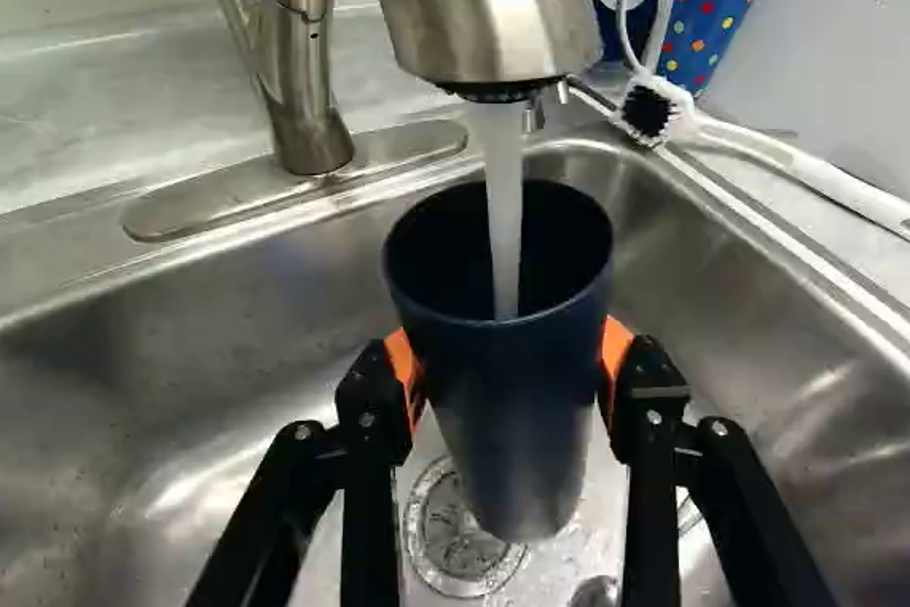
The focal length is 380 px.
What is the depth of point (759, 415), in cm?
35.2
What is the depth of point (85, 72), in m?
0.252
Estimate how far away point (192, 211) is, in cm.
26.7
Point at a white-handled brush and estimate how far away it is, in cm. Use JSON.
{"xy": [797, 168], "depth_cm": 35.2}
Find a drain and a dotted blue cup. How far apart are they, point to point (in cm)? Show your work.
Drain: pixel (459, 536), depth ≈ 34.2 cm
Dotted blue cup: pixel (711, 13), depth ≈ 33.8 cm
Difference across the image ≈ 52.3 cm
Depth difference = 34.2 − 33.8 = 0.4 cm
Straight-line distance = √(difference across the image² + depth difference²) = √(52.3² + 0.4²) = 52.3 cm
